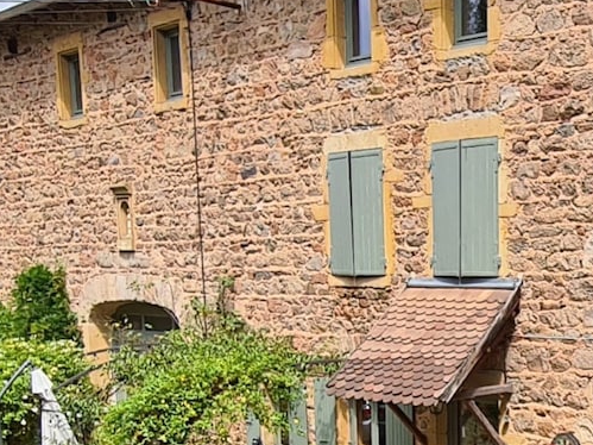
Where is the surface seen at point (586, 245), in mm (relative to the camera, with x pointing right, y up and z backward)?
(2559, -191, -7585)

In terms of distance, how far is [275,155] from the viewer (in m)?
10.9

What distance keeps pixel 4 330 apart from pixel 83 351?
1.96 metres

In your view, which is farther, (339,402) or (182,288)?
(182,288)

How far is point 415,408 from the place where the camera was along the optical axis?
9239 mm

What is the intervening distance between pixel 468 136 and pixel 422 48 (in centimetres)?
111

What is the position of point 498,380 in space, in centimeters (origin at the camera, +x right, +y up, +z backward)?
(195, -152, -832)

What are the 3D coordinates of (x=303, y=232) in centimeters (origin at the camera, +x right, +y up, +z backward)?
(10, -13, -1054)

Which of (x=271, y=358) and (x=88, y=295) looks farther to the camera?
(x=88, y=295)

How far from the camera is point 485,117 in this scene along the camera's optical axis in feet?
27.8

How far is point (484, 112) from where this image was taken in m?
8.48

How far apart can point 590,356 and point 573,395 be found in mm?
421

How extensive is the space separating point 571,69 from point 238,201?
4.99m

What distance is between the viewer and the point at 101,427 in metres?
8.34

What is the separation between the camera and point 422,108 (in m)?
9.11

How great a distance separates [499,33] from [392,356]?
323 cm

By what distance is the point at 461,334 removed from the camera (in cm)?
813

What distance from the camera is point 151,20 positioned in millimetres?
12640

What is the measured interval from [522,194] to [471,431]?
8.53 ft

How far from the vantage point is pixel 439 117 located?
29.3ft

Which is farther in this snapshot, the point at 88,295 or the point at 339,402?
the point at 88,295

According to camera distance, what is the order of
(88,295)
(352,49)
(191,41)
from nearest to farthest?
(352,49) → (191,41) → (88,295)

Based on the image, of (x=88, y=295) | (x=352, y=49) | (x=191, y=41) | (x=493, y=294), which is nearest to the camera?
(x=493, y=294)
